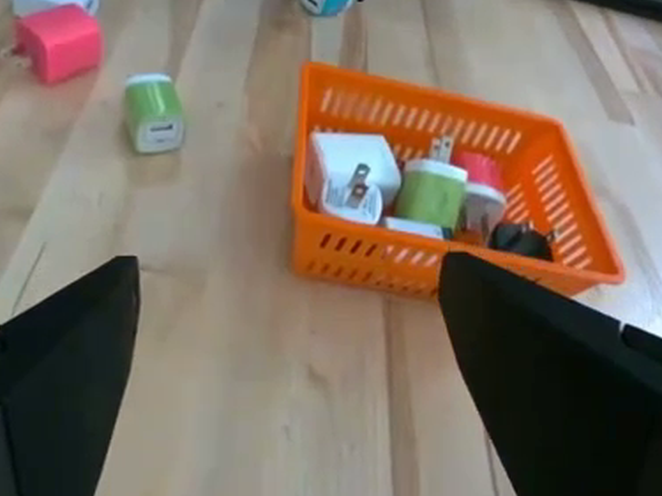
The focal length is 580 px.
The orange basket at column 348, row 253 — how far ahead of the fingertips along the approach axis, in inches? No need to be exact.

Looking down the gripper's axis, the fingertips are behind the orange basket at column 348, row 253 by 6 in.

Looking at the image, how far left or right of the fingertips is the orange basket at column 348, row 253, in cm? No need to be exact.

The side offset from the fingertips to the orange basket at column 348, row 253 works out to 3 cm right.

